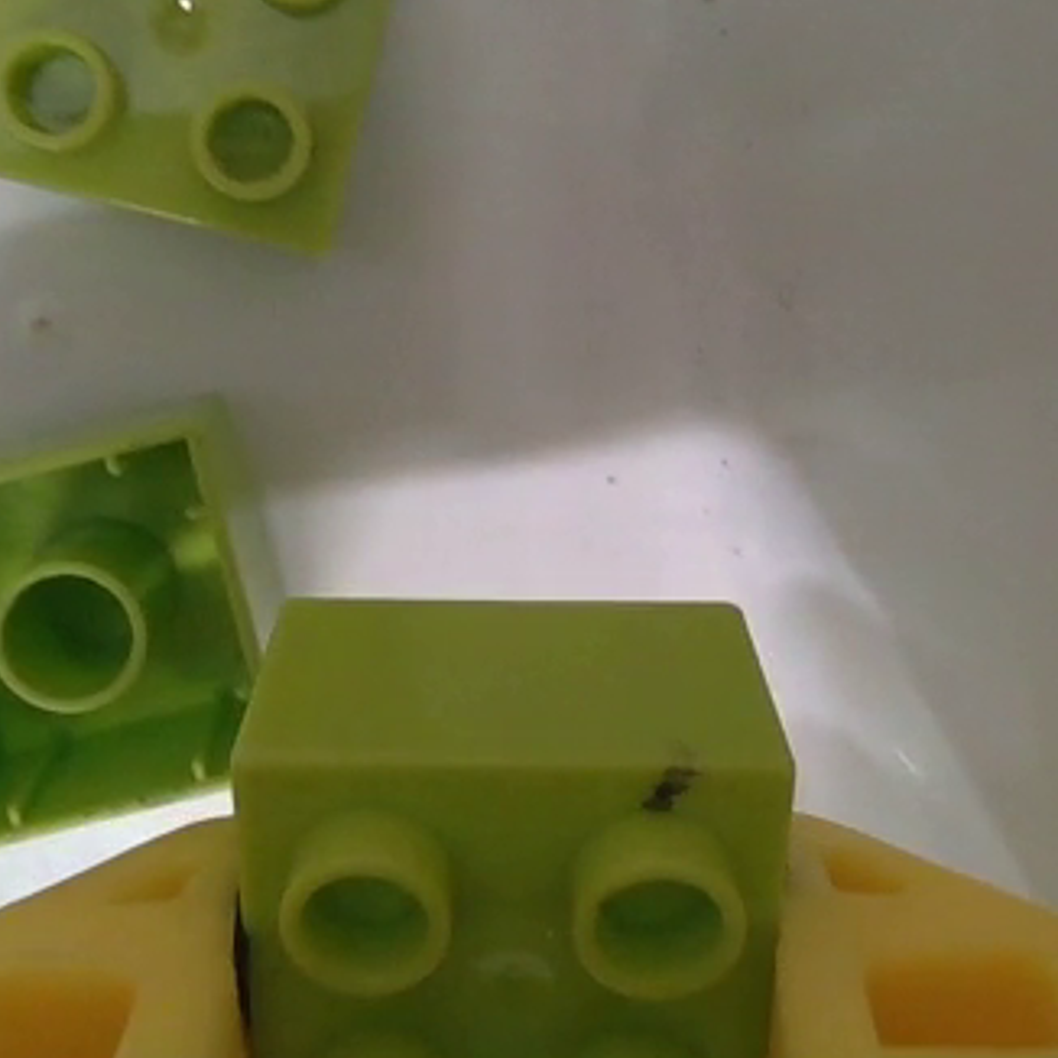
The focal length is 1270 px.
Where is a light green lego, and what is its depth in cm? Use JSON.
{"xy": [53, 598], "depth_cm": 11.5}
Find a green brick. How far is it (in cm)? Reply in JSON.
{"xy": [514, 812], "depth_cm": 6.9}
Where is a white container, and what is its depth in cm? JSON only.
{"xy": [809, 261], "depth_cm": 12.8}
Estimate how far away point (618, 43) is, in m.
0.12
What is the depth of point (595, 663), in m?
0.08
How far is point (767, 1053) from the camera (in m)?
0.06
